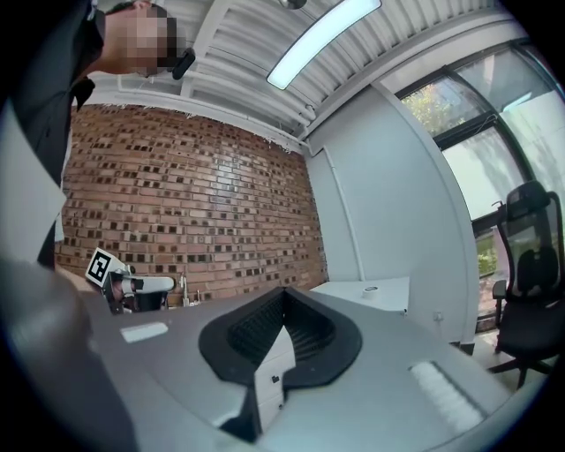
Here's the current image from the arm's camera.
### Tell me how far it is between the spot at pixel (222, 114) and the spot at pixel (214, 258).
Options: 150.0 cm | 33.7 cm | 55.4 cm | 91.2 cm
150.0 cm

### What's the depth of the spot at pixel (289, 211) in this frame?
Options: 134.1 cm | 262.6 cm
134.1 cm

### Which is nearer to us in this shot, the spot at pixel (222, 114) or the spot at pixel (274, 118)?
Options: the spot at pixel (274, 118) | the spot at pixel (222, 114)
the spot at pixel (222, 114)

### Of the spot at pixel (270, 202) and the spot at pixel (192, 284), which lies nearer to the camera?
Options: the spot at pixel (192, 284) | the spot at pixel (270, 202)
the spot at pixel (192, 284)

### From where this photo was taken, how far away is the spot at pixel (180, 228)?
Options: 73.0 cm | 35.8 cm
73.0 cm

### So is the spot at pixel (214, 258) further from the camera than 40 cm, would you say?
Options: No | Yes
Yes

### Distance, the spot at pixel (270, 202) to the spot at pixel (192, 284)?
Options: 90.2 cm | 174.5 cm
90.2 cm

